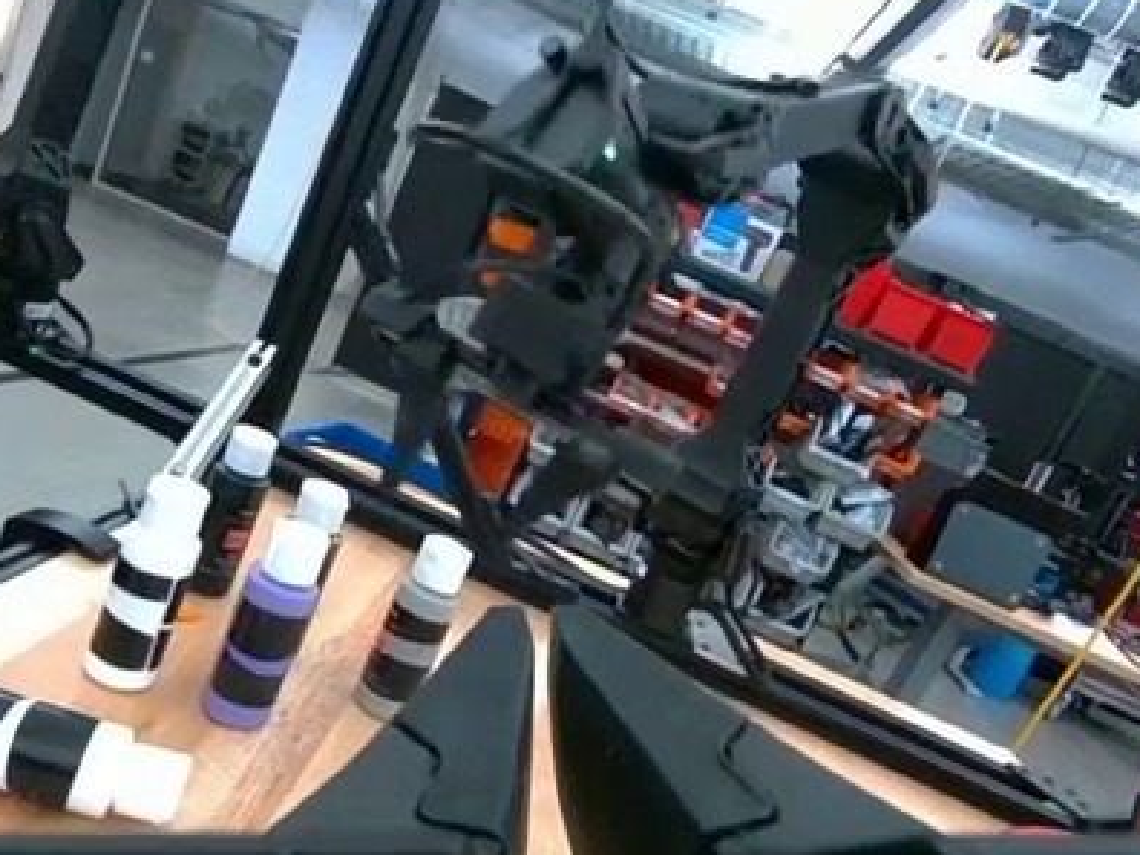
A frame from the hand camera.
width check, the purple bottle vs 0.047 m: is it wider
Return JSON. Answer: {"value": false}
how long the purple bottle is? Measure in meters. Return JSON. Answer: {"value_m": 0.104}
Quick one: depth of the purple bottle? Measure in meters. Return JSON. Answer: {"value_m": 0.418}
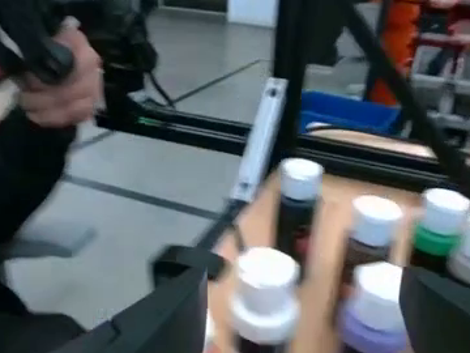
Quick one: depth of the small paint bottle at pixel 264,300? Measure in meters. Return JSON. Answer: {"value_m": 0.200}
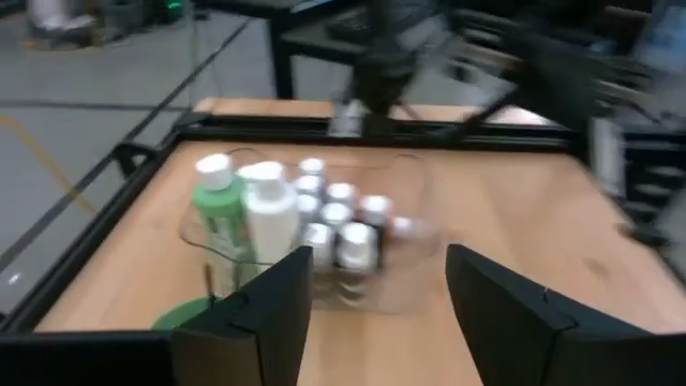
Quick one: depth of the white cap at pixel 212,166? Measure in meters. Return JSON. Answer: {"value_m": 0.302}
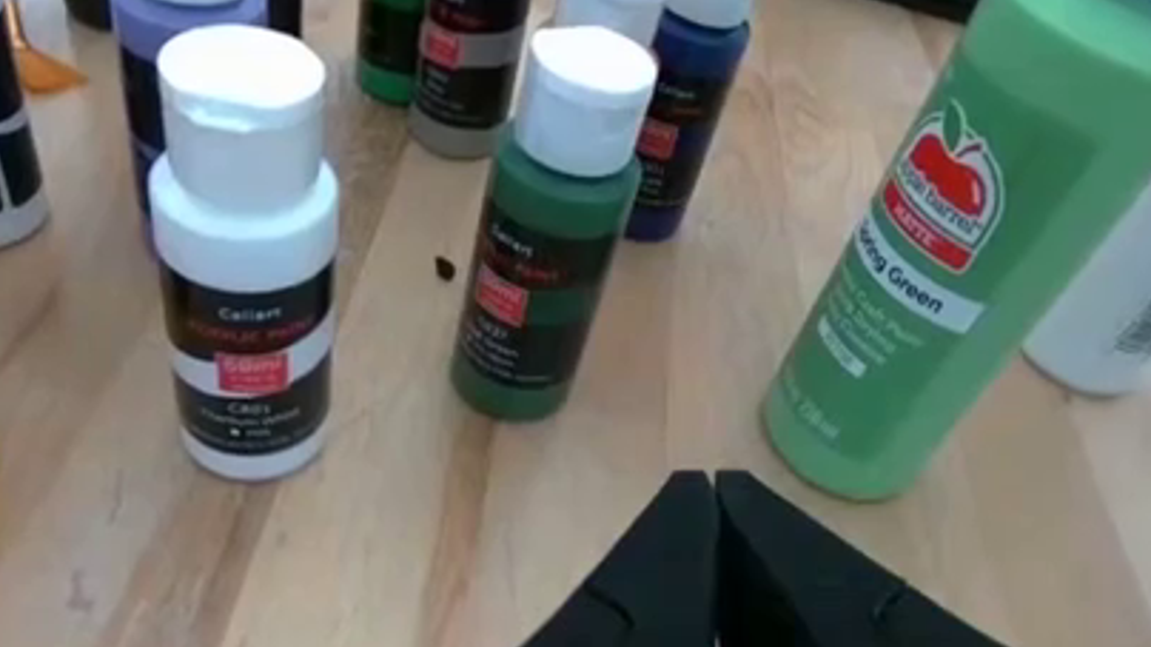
Quick one: depth of the small paint bottle at pixel 565,169? Measure in meters. Return JSON. Answer: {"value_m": 0.194}
